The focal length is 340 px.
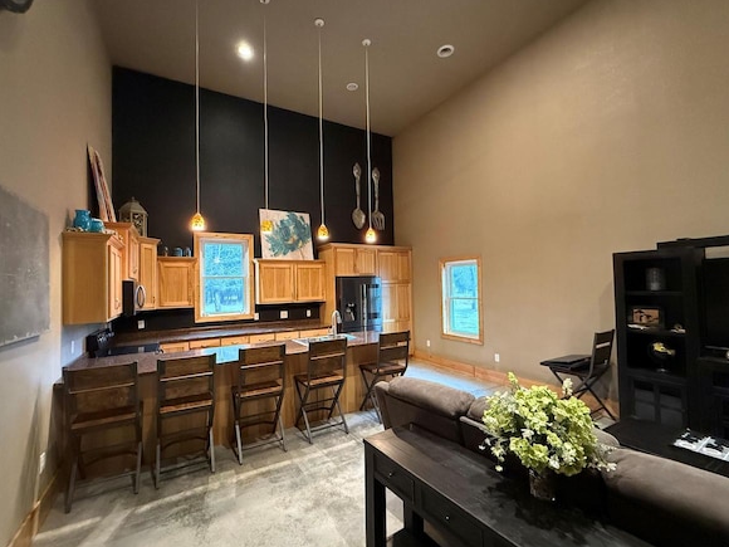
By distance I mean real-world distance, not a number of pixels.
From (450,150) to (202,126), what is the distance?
172 inches

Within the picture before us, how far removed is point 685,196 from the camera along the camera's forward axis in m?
3.57

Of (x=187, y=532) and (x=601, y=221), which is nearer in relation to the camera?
(x=187, y=532)

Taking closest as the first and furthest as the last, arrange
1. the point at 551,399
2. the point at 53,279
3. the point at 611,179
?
the point at 551,399 → the point at 53,279 → the point at 611,179

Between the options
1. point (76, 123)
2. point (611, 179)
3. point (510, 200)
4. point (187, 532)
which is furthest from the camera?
point (510, 200)

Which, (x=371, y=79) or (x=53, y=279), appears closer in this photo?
(x=53, y=279)

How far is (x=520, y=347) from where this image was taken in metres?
5.13

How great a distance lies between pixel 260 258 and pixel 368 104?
3.53 m

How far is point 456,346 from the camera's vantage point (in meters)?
6.21

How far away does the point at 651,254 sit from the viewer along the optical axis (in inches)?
130

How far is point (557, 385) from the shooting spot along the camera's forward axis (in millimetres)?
4610

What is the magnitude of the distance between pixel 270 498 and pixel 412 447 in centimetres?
146

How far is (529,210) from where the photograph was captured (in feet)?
16.5

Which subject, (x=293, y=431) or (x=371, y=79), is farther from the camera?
(x=371, y=79)

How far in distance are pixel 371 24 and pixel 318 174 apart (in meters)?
2.82

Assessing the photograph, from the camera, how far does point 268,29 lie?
4528 mm

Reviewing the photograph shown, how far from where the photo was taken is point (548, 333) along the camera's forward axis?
4.79m

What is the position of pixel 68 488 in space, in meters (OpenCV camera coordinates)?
(-2.25, 1.64, 2.53)

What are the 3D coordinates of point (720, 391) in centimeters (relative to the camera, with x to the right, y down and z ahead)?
(298, 99, 288)

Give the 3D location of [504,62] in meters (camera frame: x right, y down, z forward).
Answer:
(2.17, -3.27, 5.34)

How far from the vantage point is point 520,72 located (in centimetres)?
511

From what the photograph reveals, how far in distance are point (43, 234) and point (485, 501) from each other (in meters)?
3.22

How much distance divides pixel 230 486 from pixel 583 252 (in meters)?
4.68
